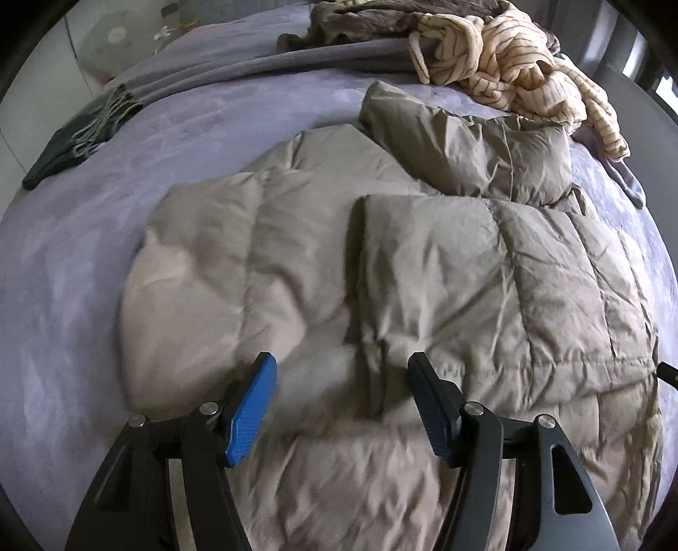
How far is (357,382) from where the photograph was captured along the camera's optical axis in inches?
5.05

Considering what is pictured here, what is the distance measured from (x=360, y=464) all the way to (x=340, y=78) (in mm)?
476

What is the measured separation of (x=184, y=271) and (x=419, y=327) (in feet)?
0.480

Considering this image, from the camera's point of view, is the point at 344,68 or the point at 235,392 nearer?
the point at 235,392

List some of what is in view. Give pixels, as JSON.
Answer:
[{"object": "lilac plush bed cover", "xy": [84, 254]}]

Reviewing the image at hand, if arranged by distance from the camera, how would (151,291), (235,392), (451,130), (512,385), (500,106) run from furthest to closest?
(500,106)
(451,130)
(151,291)
(512,385)
(235,392)

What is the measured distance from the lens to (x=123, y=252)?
17.6 cm

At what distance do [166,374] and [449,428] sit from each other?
0.146 metres

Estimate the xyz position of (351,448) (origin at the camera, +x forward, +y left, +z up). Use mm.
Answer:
(113, -6, -81)

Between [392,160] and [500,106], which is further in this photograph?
[500,106]

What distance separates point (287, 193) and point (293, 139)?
7.0cm

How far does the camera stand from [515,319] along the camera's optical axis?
5.06 inches

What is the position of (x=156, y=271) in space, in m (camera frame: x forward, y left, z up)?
(0.142, 0.123, 0.011)

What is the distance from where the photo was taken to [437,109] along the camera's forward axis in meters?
0.171

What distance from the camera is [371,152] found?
18.1 centimetres

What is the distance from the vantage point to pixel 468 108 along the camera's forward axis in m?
0.309

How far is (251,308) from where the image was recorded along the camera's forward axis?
0.468 feet

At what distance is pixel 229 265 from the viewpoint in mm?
148
